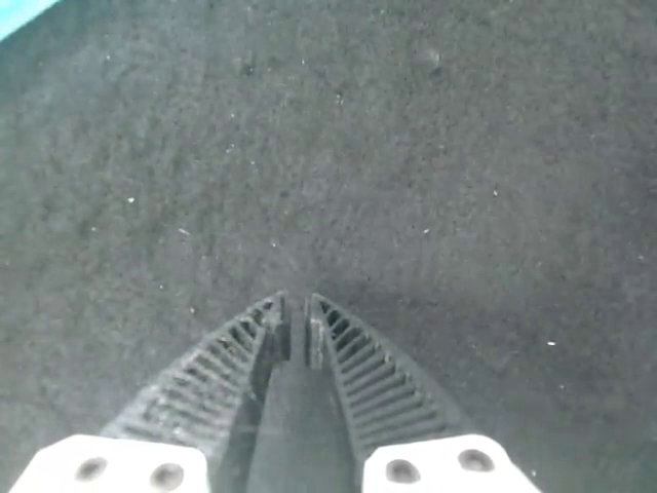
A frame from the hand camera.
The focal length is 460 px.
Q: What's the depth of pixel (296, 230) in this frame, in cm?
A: 14.0 cm.
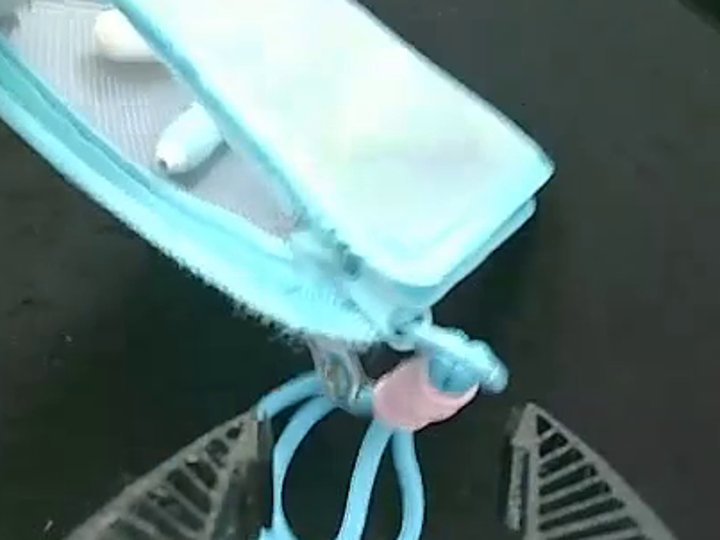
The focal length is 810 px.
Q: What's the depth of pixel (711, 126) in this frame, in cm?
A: 38.1 cm.
